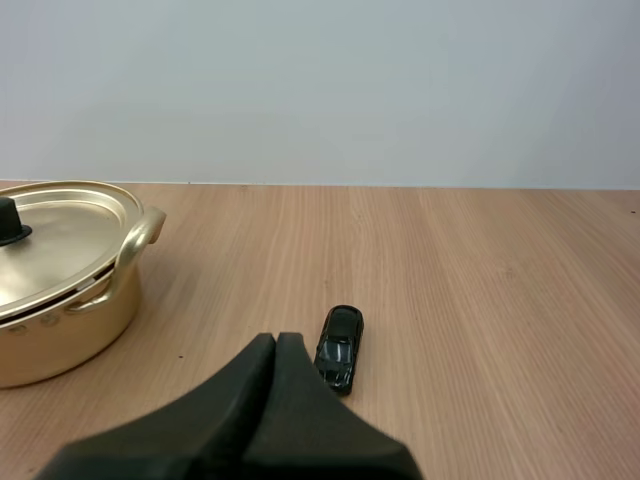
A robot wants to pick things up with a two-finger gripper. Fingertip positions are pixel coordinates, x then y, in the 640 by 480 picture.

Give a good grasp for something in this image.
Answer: [[304, 348], [375, 361]]

